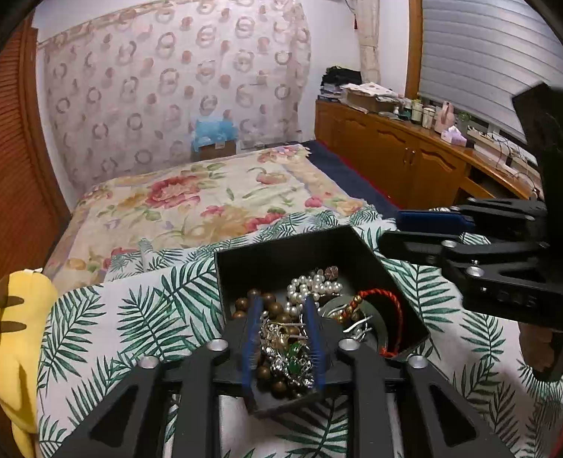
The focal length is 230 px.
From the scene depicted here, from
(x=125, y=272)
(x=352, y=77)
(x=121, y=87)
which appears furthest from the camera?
(x=352, y=77)

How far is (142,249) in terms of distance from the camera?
0.56m

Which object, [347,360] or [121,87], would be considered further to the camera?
[121,87]

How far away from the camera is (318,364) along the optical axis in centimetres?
7.1

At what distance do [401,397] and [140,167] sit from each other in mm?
2111

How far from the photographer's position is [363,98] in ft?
4.73

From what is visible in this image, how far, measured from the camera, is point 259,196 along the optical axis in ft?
3.00

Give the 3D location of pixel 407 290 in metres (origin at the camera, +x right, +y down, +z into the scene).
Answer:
(0.138, 0.066, 0.217)

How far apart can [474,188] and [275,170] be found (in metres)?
1.07

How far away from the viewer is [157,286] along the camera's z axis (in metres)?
0.22

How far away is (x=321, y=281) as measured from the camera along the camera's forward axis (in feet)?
0.67

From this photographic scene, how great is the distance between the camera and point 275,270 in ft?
0.68

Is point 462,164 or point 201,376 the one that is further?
point 462,164

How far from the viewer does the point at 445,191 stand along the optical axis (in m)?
1.06

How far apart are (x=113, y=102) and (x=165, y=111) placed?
475mm

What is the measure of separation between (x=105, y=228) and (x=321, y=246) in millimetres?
906

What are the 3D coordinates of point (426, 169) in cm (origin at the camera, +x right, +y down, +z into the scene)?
(86.6, -37.4, 115.0)

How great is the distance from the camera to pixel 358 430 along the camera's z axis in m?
0.04

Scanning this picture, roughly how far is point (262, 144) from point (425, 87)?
60.28 inches

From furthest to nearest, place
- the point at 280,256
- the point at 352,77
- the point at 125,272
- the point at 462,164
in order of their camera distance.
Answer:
the point at 352,77 → the point at 462,164 → the point at 125,272 → the point at 280,256

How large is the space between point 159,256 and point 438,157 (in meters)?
1.41

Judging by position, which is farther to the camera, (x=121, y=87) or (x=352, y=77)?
(x=352, y=77)

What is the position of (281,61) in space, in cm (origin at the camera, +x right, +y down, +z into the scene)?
(-0.5, -145.2, 159.6)
